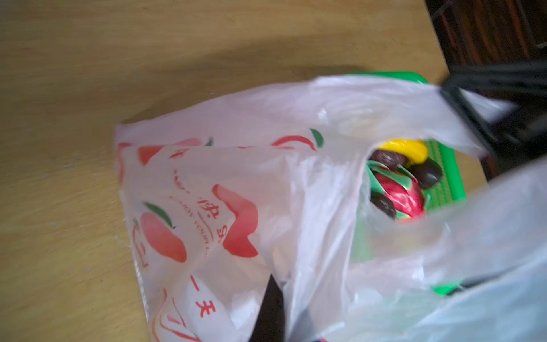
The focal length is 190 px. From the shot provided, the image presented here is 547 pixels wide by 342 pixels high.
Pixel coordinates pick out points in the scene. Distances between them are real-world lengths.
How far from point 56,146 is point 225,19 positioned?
1.095ft

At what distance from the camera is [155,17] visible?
0.330m

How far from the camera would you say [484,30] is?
52.0 centimetres

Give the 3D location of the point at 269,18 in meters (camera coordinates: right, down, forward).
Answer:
(-0.027, -0.305, 0.401)

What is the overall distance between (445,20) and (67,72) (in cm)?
92.2

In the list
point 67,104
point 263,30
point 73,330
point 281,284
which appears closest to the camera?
point 281,284

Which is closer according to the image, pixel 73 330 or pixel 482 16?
pixel 73 330

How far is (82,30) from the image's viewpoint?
0.294 m

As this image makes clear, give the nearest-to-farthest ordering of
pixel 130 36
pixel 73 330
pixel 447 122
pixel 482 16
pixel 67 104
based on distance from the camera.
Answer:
pixel 447 122
pixel 73 330
pixel 67 104
pixel 130 36
pixel 482 16

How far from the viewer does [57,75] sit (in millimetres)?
278

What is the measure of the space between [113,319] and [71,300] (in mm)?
57

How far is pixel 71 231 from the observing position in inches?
10.20

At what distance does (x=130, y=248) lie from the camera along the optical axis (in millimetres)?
276

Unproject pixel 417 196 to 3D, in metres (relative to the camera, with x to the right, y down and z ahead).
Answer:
(0.232, 0.036, 0.329)

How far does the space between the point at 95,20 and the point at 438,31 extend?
0.875 m

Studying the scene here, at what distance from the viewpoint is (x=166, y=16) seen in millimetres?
336

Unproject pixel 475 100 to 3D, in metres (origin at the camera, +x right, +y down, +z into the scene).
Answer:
(0.148, -0.053, 0.146)

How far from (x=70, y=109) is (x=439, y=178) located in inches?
24.37

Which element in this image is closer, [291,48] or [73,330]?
[73,330]

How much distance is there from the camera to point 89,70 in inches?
11.42

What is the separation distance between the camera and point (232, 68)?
0.361 meters

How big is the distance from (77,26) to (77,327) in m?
0.400

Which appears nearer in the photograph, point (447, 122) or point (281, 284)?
point (281, 284)
